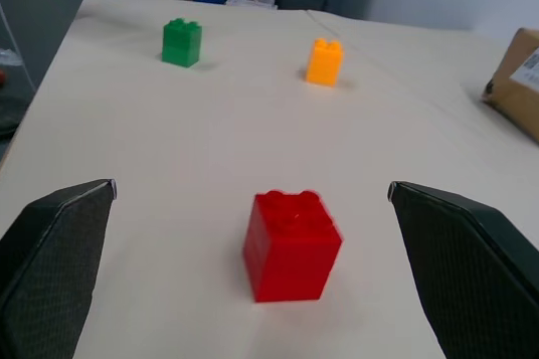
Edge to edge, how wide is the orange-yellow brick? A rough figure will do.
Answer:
3 centimetres
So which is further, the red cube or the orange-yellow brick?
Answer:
the orange-yellow brick
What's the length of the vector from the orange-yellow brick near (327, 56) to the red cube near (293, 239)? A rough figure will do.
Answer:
29 centimetres
